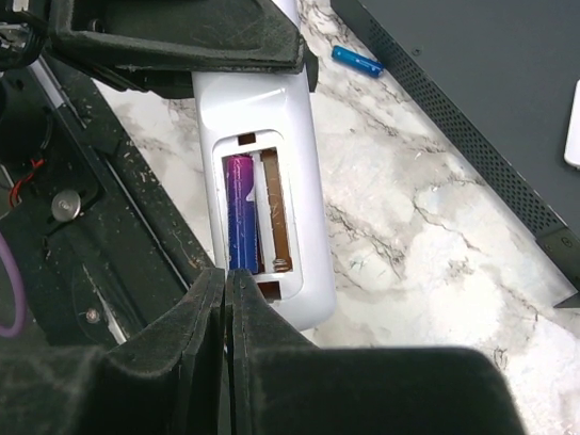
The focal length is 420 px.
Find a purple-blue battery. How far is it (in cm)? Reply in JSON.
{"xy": [241, 216], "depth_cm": 15.1}
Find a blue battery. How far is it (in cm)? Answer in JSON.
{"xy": [357, 61], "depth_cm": 32.7}
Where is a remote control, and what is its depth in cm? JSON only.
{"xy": [311, 232], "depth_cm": 15.1}
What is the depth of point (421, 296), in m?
0.289
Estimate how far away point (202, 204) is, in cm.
34.5
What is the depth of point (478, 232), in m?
0.288
